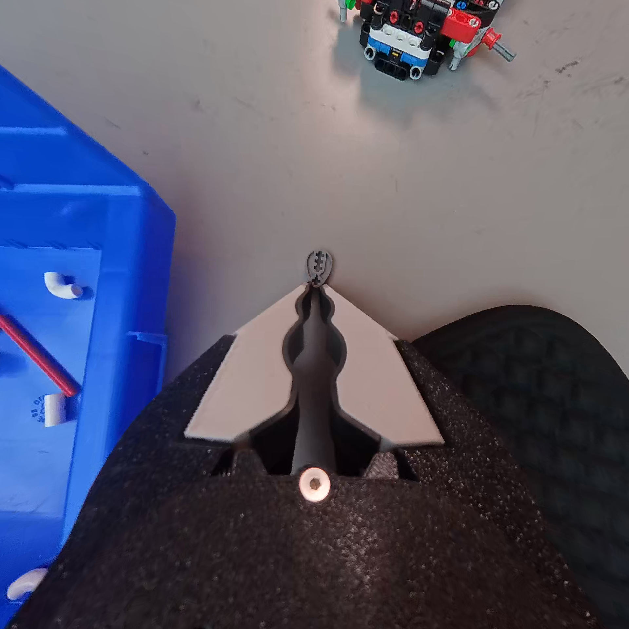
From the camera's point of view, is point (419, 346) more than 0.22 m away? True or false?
false
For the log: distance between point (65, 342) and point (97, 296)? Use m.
It's about 0.076 m.
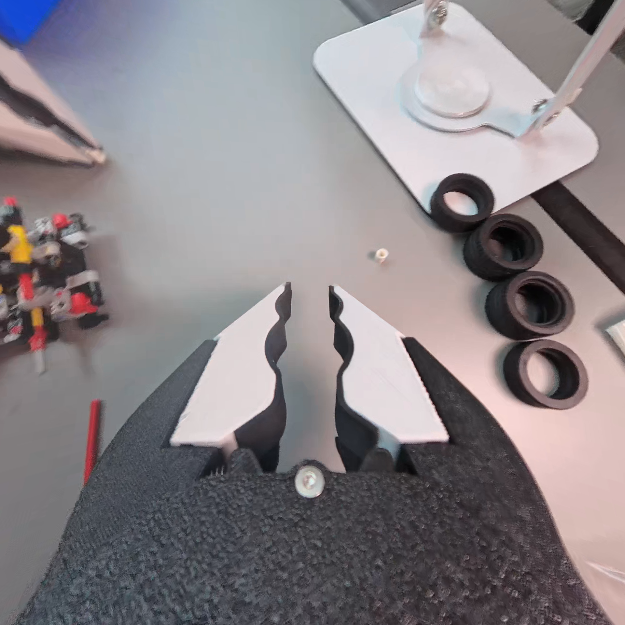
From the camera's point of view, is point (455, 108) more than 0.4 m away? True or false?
false
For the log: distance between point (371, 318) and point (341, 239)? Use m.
It's about 0.113 m.
